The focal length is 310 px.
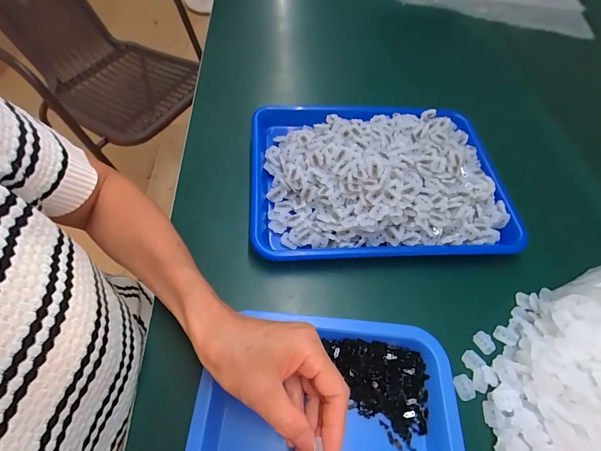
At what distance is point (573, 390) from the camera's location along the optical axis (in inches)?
10.53

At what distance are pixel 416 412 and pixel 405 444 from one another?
2.8 centimetres

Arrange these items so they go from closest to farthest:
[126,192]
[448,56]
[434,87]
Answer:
[126,192], [448,56], [434,87]

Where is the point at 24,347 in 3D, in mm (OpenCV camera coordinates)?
(-167, 74, 185)

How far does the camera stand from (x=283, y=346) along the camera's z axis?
0.709 feet

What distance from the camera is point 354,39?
103.5 centimetres

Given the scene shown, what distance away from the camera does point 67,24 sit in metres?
0.97

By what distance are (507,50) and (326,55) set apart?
26.01 inches

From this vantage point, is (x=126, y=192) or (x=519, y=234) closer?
(x=126, y=192)

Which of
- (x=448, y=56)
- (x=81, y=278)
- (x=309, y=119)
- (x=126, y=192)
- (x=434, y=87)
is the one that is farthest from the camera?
(x=434, y=87)

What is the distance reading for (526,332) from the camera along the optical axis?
0.32 metres

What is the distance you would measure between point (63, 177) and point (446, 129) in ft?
1.52

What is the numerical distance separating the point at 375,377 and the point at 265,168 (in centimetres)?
27.6

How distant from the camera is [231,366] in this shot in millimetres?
211

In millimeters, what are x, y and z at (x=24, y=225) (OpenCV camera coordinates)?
(-187, 0, 208)

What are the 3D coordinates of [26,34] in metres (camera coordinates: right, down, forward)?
(-0.787, -0.550, 0.882)

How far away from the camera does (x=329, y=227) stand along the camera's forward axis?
13.90 inches

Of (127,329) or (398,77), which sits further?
(398,77)

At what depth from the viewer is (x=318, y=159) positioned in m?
0.38

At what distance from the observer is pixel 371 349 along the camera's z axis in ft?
0.99

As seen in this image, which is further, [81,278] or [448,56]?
[448,56]

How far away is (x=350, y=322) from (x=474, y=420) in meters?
0.15

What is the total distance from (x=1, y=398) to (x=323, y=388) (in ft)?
0.62
